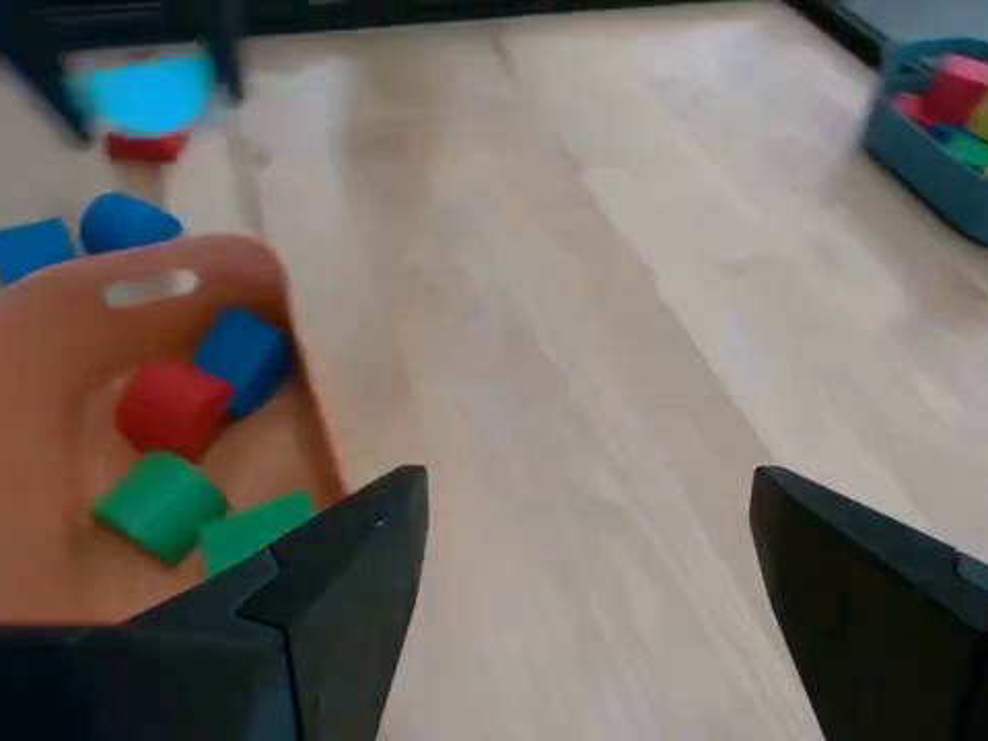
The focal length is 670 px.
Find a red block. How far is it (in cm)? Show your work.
Location: (175, 404)
Edges: (167, 450), (181, 362)
Apparent size = sqrt((181 - 167)**2 + (450 - 362)**2) = 89 px
Physical size ~ 3.4 cm
Distance from the camera = focal length * physical size / apparent size = 670 * 3.4 / 89 = 25.6 cm
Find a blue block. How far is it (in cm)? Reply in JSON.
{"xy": [245, 350], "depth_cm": 27.0}
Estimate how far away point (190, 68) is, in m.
0.177
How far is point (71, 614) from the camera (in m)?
0.218
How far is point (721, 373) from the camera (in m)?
0.325
